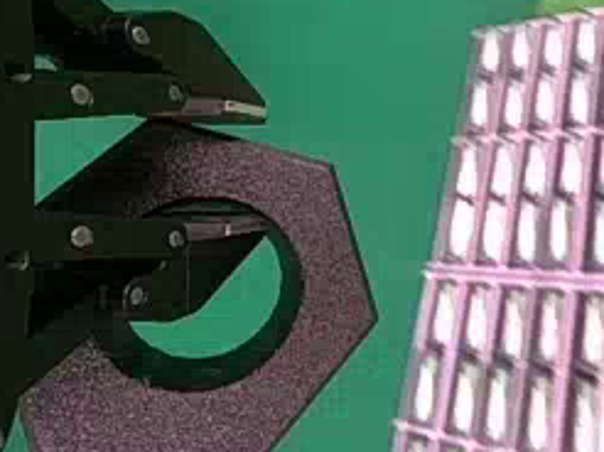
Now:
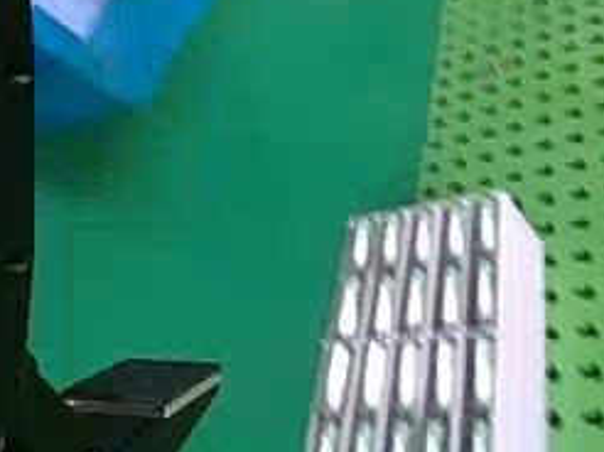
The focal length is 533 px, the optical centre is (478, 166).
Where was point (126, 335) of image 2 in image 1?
[307, 92]
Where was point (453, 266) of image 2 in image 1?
[582, 71]
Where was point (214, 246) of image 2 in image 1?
[369, 30]
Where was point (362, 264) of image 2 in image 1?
[491, 68]
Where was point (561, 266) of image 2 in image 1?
out of view
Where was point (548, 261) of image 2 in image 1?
out of view
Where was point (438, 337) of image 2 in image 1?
[566, 135]
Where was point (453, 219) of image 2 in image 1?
[582, 29]
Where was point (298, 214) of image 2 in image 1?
[434, 16]
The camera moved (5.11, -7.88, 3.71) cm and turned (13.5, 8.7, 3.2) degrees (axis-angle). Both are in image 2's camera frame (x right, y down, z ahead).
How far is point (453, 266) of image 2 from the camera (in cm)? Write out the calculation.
Match in image 1: (582, 71)
Lens distortion: small
Without the rotation = (582, 71) rotated by (-13.5, -8.7, -3.2) degrees = (497, 195)
Disparity in y = 195 − 266 = -71 px
Pixels from centre = 195 − 166 = 29 px
Depth = (focal length × move down − pixels from centre × move ahead) ÷ disparity = (533 × (-7.88) − 29 × 3.71) ÷ (-71) = (-4200.04 − 107.59) ÷ (-71) = -4307.63 ÷ (-71) = 60.7 cm
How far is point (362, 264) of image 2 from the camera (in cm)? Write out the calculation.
Match in image 1: (491, 68)
Lens distortion: small
Without the rotation = (491, 68) rotated by (-13.5, -8.7, -3.2) degrees = (408, 196)
Disparity in y = 196 − 264 = -68 px
Pixels from centre = 196 − 166 = 30 px
Depth = (focal length × move down − pixels from centre × move ahead) ÷ disparity = (533 × (-7.88) − 30 × 3.71) ÷ (-68) = (-4200.04 − 111.3) ÷ (-68) = -4311.34 ÷ (-68) = 63.4 cm
